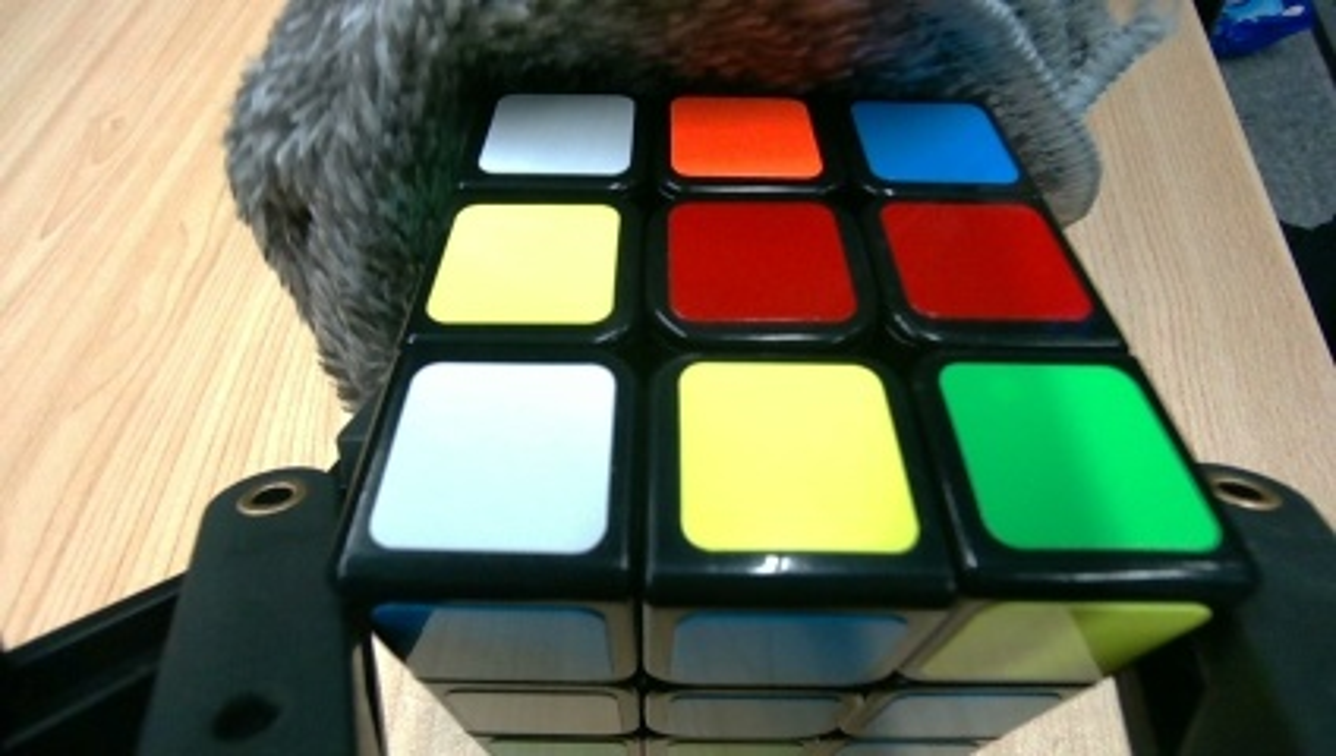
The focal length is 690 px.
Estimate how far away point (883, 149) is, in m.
0.09
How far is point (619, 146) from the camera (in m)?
0.09
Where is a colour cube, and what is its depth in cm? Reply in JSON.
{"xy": [786, 508], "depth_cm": 5.8}
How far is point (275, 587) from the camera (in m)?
0.06
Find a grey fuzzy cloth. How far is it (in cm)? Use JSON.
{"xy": [370, 70], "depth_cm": 8.2}
